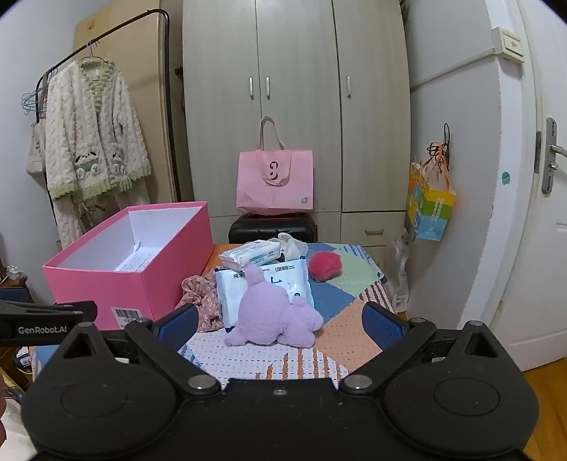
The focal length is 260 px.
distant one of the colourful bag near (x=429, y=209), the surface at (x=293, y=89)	the surface at (x=293, y=89)
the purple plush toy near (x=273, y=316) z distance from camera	29.4 centimetres
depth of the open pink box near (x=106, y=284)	27.2 centimetres
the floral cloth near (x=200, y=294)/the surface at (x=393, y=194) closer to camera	the floral cloth near (x=200, y=294)
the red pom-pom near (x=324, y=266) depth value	43.3 centimetres
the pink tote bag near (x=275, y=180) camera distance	106.3 centimetres
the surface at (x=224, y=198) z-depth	121.7 centimetres
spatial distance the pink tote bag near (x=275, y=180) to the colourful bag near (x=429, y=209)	61.0 centimetres
